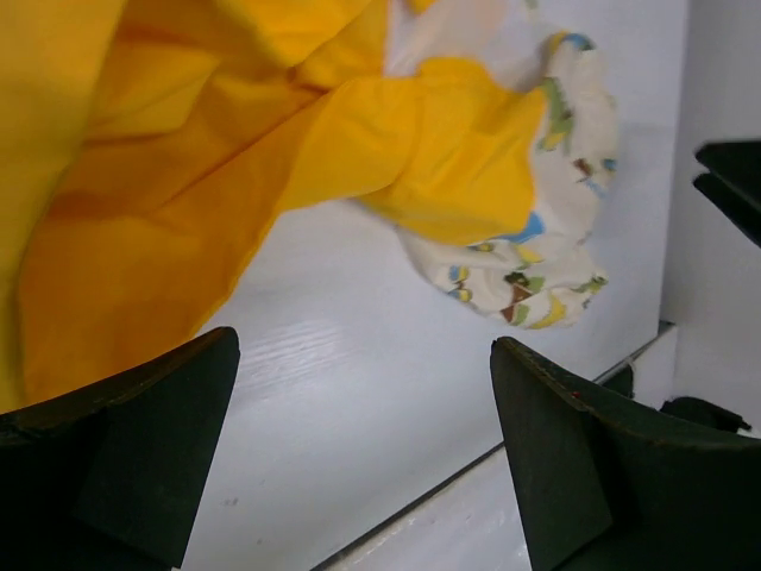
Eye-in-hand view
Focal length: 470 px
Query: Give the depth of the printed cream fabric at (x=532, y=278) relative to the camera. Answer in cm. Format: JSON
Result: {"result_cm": 41.2}
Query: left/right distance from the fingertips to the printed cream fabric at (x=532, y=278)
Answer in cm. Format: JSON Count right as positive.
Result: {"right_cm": 13.8}
